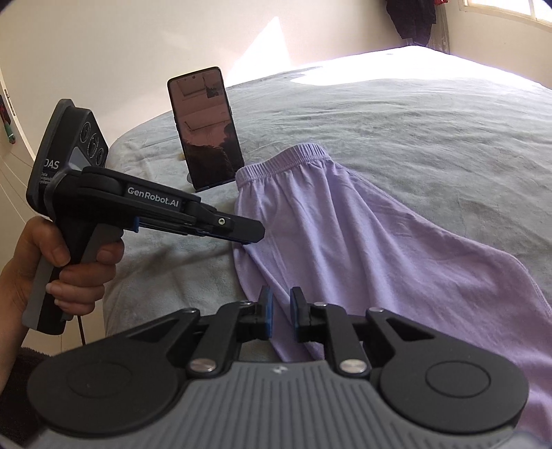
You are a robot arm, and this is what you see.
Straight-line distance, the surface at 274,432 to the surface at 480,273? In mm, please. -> approximately 178 mm
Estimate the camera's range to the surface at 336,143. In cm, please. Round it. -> approximately 34 cm
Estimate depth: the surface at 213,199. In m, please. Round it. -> approximately 0.30 m
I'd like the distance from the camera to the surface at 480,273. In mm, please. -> approximately 139 mm
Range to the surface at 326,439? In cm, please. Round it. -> approximately 3 cm
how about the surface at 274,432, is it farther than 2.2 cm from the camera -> yes
